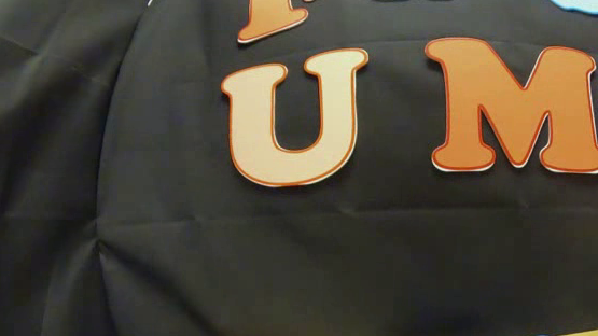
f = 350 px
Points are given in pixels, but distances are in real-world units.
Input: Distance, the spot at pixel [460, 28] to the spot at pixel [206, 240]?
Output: about 689 millimetres
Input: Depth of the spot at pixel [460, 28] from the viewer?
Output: about 591 millimetres
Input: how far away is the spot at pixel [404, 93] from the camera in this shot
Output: about 598 millimetres
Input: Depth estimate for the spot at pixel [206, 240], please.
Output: about 656 millimetres
